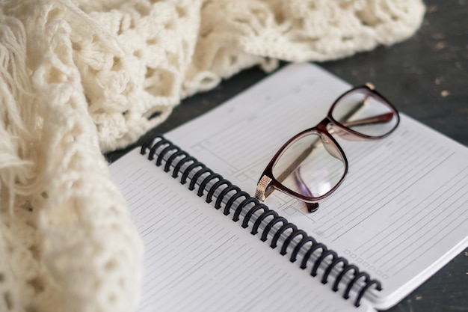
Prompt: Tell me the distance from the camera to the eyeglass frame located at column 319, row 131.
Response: 62.5 centimetres

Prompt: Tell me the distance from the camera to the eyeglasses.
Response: 62.8 centimetres

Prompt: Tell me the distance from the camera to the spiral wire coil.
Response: 55.5 centimetres

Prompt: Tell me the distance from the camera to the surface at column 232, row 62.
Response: 69.5 centimetres

